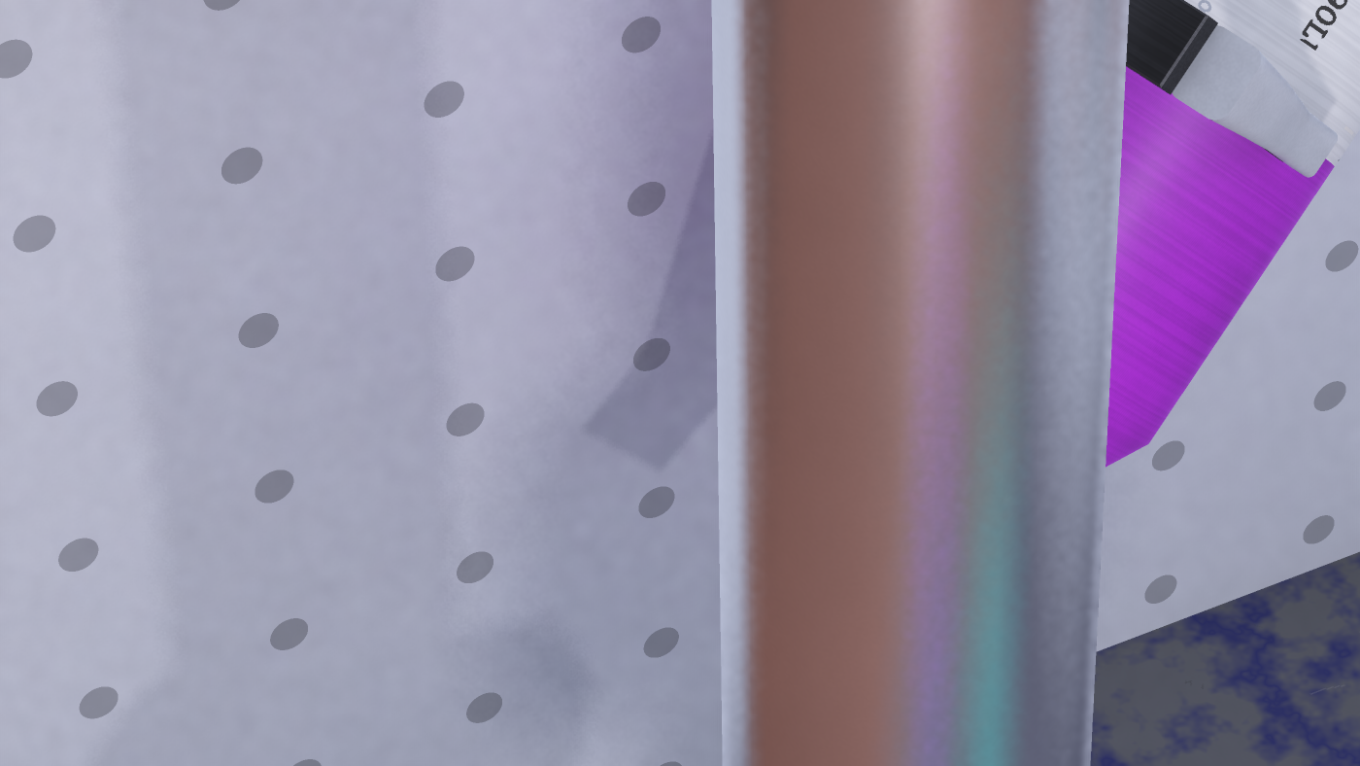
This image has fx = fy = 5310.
<question>Find the distance between pixel x=1152, y=406 and the camera.
Options: 122.2 centimeters | 75.1 centimeters | 46.1 centimeters | 28.3 centimeters</question>
<answer>122.2 centimeters</answer>
<question>Can you tell how far pixel x=1080, y=52 is from the camera?
Options: 83.4 centimeters | 174.2 centimeters</question>
<answer>83.4 centimeters</answer>
<question>From the camera, how far is pixel x=1063, y=105?
Options: 83.9 centimeters | 156.6 centimeters</question>
<answer>83.9 centimeters</answer>
<question>Along the viewing direction, how far away is pixel x=1030, y=186?
Options: 84.6 centimeters | 39.8 centimeters</question>
<answer>84.6 centimeters</answer>
